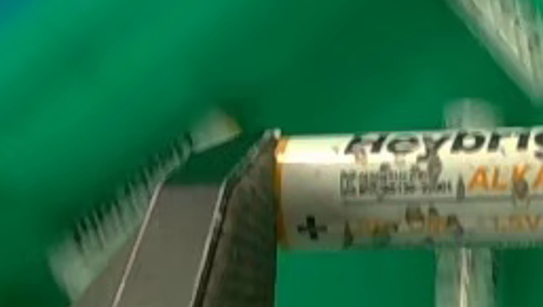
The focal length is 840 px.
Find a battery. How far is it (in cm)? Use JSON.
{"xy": [482, 185], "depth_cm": 9.3}
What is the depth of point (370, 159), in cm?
9.5
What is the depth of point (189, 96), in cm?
18.0
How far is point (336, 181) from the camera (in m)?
0.10
